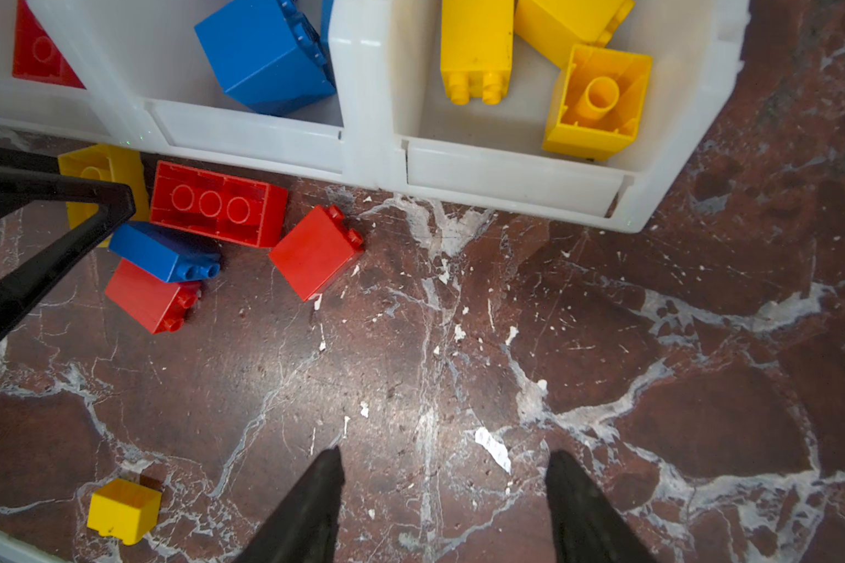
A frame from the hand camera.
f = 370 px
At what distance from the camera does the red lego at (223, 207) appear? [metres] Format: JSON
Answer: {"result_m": 0.20}
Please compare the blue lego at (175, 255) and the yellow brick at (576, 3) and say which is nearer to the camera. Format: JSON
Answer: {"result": "yellow brick"}
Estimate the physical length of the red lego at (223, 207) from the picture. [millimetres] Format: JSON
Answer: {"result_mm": 69}
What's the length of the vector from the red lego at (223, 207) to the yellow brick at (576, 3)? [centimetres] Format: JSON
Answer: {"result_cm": 19}
